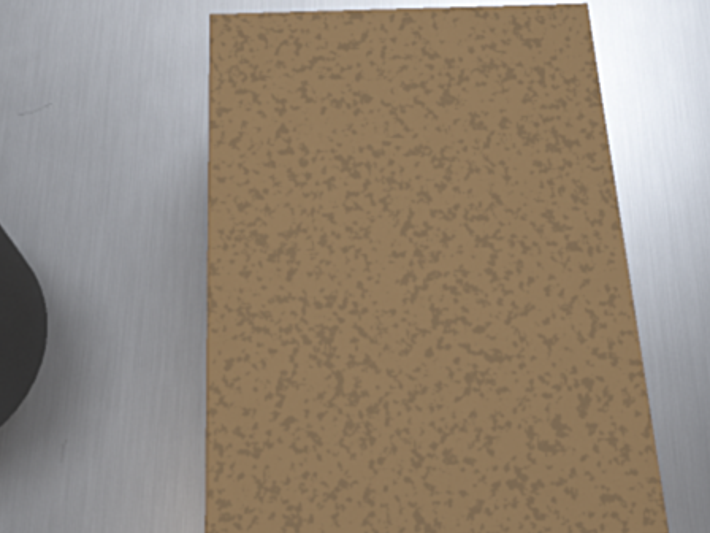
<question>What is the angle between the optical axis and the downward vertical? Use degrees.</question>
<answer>19°</answer>
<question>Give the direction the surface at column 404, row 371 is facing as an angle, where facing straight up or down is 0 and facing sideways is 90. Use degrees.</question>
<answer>0°</answer>
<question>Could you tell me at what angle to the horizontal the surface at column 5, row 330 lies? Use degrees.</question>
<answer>89°</answer>
